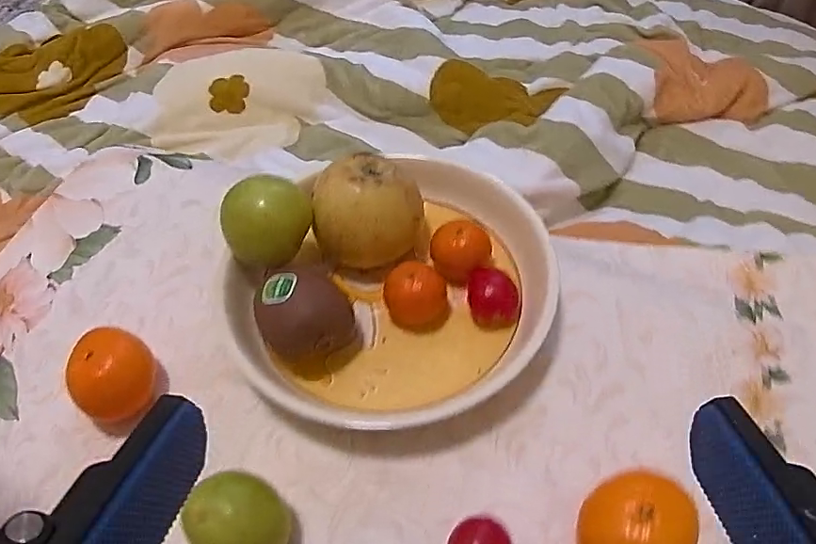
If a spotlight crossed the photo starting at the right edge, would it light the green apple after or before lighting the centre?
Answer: After.
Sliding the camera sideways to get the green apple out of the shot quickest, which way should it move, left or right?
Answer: Right.
